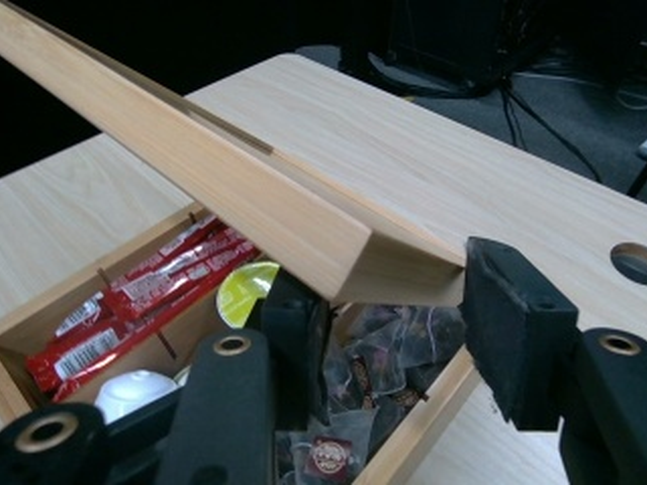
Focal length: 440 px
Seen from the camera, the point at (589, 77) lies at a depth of 180 cm.
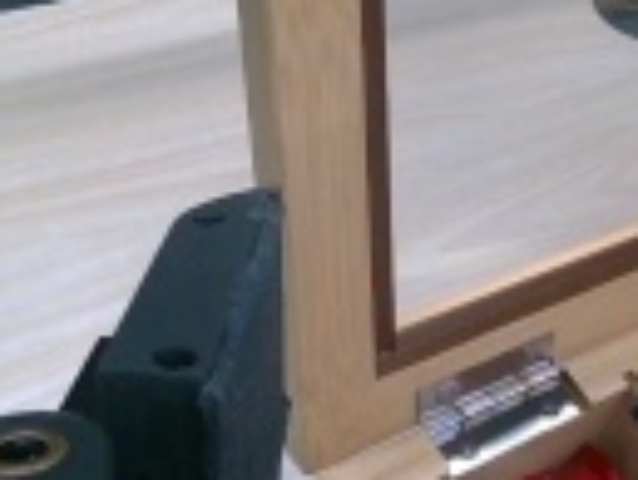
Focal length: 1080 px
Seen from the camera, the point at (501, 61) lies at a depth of 22 cm.
